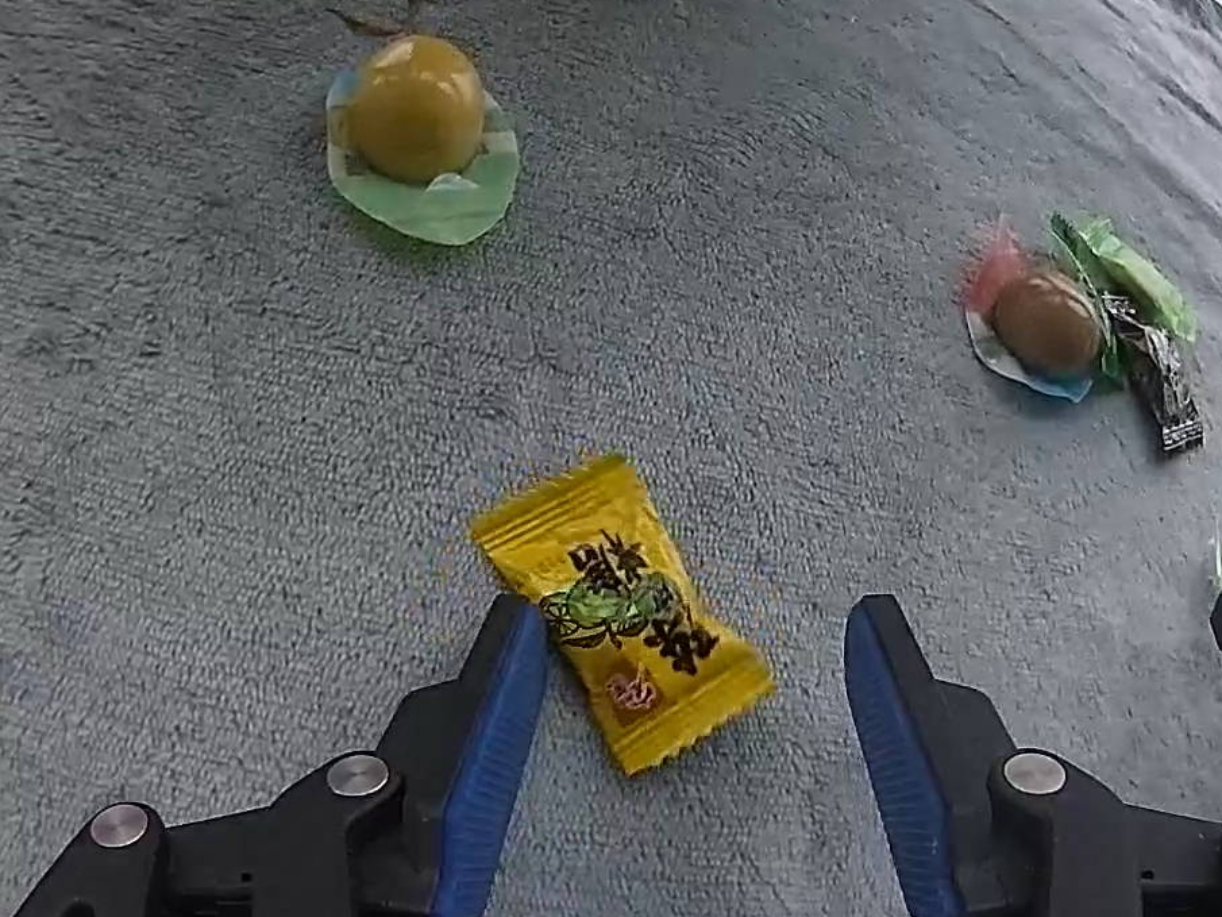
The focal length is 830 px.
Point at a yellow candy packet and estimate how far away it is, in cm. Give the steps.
Pixel: (579, 543)
Endpoints: (542, 482), (705, 734)
Apparent span = √((705 − 542)² + (734 − 482)²) = 300 px
Physical span ≈ 4.8 cm
Distance from the camera = focal length × physical span / apparent span = 830 × 4.8 / 300 = 13.3 cm
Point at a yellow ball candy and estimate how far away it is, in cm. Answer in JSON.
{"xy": [415, 116], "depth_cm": 14.0}
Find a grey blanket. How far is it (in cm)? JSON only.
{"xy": [62, 463], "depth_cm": 10.6}
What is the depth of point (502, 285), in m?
0.15
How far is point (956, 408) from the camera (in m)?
0.18
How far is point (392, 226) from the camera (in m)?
0.14
